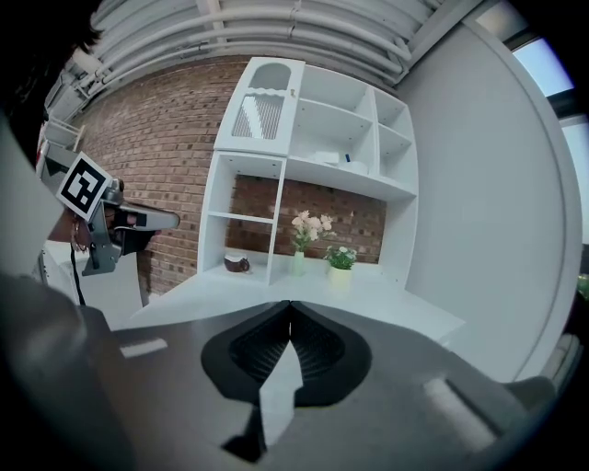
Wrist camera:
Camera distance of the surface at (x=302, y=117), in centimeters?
59.5
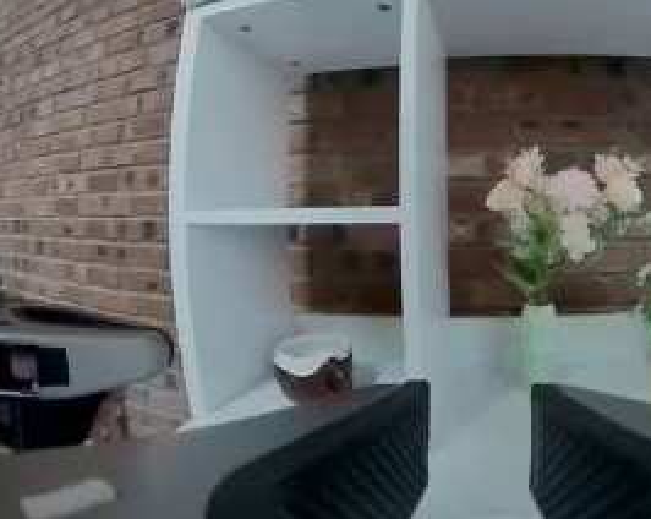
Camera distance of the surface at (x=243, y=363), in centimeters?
54.1
